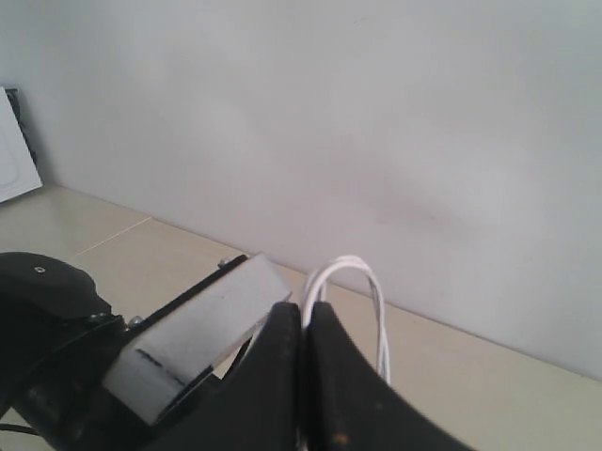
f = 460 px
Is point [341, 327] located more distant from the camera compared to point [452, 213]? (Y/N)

N

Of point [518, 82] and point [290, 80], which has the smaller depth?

point [518, 82]

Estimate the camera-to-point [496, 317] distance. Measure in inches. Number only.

21.4

